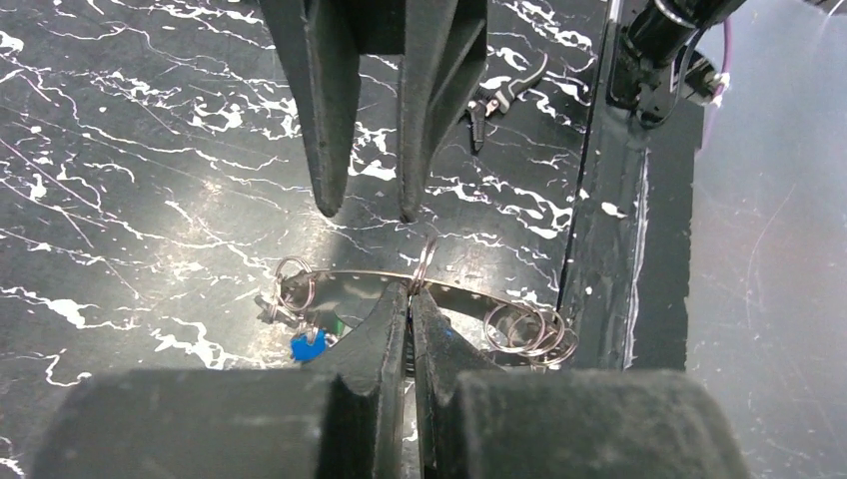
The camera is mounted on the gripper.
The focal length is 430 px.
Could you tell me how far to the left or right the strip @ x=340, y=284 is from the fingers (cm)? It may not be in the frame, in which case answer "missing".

left: 6

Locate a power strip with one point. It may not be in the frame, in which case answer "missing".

missing

